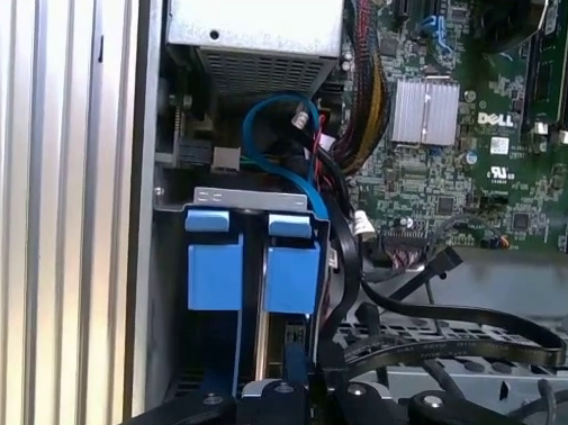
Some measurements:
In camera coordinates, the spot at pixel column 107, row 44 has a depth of 12.4 in.
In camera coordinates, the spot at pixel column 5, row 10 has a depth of 12.1 in.
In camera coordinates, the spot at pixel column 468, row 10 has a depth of 12.2 in.
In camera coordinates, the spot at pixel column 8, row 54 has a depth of 12.1 in.
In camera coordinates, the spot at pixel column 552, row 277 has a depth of 13.5 in.
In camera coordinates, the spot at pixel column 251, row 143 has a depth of 9.3 in.
